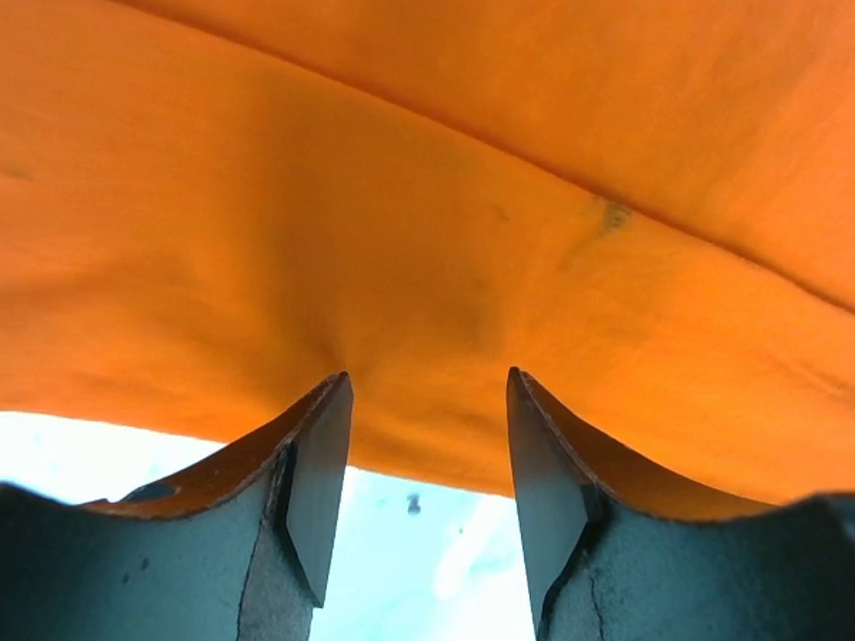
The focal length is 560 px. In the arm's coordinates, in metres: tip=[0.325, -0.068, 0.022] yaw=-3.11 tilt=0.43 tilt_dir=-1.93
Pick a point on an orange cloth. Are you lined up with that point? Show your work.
Orange cloth: pixel (250, 186)
Spot straight below the gripper: (418, 362)
Offset right in the picture ≈ -0.038 m
Offset up in the picture ≈ 0.053 m
Picture right, in the arm's axes = (cos(yaw), sin(yaw)) = (cos(-3.11), sin(-3.11)) = (-1.000, -0.032)
Picture up, in the arm's axes = (-sin(yaw), cos(yaw)) = (0.032, -1.000)
Move = offset right * picture right + offset up * picture up = -0.038 * (-1.000, -0.032) + 0.053 * (0.032, -1.000) = (0.040, -0.052) m
New position = tip + move = (0.325, -0.068) + (0.040, -0.052) = (0.365, -0.120) m
Distance to move = sqrt(0.040^2 + (-0.052)^2) = 0.066 m
Lined up (within 0.02 m)? 0.066 >= 0.02, so no
